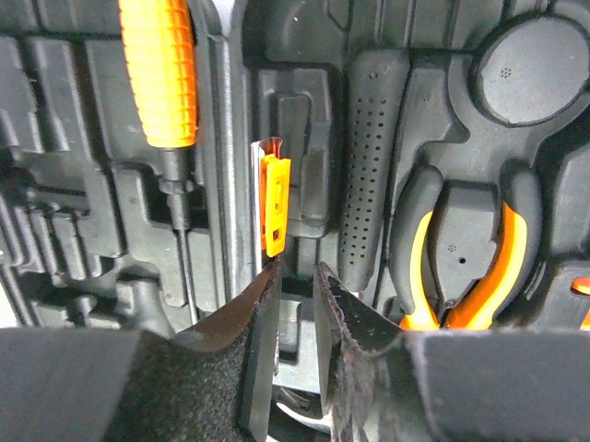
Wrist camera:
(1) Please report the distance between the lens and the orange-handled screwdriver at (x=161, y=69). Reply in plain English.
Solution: It's roughly 13.9 centimetres from the lens.
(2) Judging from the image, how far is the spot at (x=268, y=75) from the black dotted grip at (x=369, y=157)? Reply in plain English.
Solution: Around 5.0 centimetres.
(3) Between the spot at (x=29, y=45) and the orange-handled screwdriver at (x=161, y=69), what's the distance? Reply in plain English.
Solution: Just about 7.2 centimetres.
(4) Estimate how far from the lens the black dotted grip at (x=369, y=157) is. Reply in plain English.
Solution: Around 14.5 centimetres.
